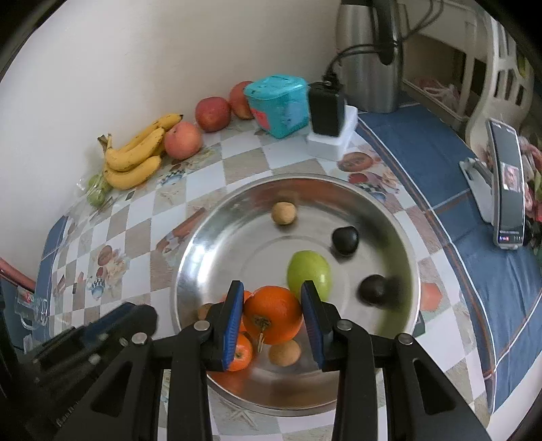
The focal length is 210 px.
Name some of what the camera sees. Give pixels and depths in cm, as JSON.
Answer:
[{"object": "bananas", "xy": [133, 159], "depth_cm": 31.9}, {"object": "apples", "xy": [183, 139], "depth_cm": 30.8}, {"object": "teal box", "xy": [277, 105], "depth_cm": 25.2}, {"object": "small tan fruit", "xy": [284, 213], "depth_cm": 21.7}, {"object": "steel bowl", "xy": [203, 237], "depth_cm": 22.0}, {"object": "green fruit", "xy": [308, 272], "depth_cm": 16.5}]

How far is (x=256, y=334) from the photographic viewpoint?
112mm

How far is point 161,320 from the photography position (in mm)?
211

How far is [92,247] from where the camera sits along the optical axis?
31.1 cm

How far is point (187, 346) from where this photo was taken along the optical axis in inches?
2.55

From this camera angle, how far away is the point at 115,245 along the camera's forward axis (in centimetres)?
29.1

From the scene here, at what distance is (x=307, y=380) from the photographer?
0.485ft

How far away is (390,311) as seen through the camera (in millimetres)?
152

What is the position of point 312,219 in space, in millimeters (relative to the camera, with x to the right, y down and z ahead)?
(46, -15, 224)

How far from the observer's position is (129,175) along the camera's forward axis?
0.335 meters

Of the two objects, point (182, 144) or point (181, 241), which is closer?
point (181, 241)

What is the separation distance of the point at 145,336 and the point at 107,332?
0.057 meters

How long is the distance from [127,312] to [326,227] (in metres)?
0.204

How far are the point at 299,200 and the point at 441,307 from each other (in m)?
0.195

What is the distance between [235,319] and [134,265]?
25.1cm

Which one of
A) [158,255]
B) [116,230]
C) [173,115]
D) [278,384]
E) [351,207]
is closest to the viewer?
[278,384]

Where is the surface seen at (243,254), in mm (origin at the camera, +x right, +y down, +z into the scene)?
(-30, 24, 226)

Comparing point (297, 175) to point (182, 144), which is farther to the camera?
point (182, 144)
